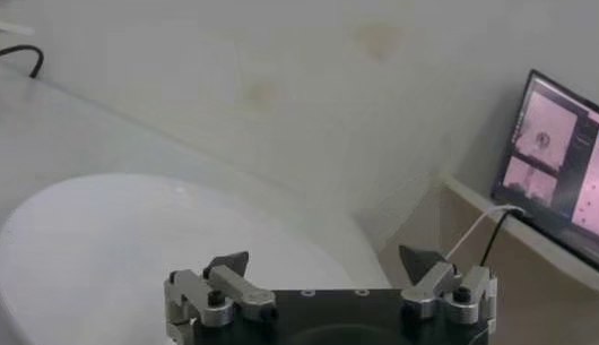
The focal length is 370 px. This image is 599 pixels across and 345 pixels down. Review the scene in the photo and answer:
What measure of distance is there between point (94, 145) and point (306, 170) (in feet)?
1.21

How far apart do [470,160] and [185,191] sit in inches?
22.84

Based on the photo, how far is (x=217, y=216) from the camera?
452 mm

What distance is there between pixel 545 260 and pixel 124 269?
48.9cm

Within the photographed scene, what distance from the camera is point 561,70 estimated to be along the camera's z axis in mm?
725

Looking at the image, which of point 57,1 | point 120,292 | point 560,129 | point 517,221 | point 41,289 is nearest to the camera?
point 41,289

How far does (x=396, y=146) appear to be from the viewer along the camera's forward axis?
2.415 feet

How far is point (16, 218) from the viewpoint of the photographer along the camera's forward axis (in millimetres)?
271

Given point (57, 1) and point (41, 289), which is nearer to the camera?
point (41, 289)

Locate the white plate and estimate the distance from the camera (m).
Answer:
[113, 249], 0.321 m

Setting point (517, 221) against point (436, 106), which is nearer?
point (517, 221)

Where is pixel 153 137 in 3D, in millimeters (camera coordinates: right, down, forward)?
(-249, -60, 638)

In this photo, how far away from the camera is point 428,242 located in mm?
783

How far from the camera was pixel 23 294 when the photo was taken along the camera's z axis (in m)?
0.22

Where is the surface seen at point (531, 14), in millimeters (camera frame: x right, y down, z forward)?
(445, -303, 693)

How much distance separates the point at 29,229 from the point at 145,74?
17.58 inches

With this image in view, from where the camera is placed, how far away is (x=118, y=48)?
2.114 feet

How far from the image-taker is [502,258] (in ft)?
1.69
